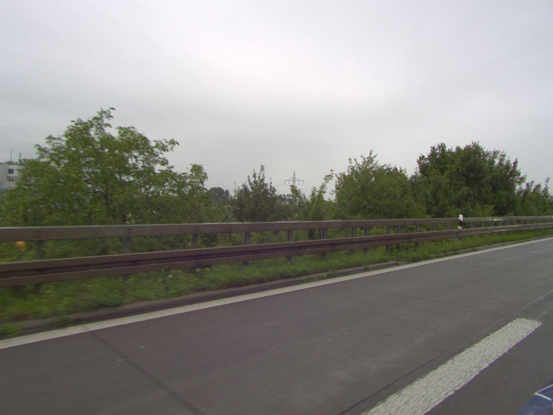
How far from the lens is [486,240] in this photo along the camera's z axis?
16.5 meters

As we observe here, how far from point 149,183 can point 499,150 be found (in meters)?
34.7

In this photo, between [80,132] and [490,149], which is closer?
[80,132]

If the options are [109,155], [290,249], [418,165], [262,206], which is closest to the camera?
[290,249]

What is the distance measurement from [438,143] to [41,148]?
33111mm

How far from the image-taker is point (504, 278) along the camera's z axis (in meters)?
8.66

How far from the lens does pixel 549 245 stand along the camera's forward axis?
16744 mm

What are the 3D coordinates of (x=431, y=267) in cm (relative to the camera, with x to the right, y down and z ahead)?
(393, 148, 1009)

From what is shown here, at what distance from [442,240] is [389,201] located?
7173mm

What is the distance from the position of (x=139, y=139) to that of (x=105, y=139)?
113cm

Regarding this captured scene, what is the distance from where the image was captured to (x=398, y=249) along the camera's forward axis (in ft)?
40.7

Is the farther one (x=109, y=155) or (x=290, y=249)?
(x=109, y=155)

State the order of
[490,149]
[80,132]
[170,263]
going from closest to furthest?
[170,263] < [80,132] < [490,149]

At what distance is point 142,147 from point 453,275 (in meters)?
8.97

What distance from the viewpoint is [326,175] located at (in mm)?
13892

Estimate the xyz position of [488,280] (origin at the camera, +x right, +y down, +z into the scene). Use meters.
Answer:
(4.38, 1.46, 8.30)

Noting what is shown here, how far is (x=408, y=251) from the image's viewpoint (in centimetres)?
1232

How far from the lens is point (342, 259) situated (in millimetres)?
9731

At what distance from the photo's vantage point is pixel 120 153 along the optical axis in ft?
37.8

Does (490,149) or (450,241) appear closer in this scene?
(450,241)

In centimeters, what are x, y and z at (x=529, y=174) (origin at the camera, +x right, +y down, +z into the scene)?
(2313, -290, 3695)

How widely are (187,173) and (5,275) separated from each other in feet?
25.2

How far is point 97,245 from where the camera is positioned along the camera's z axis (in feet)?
27.4
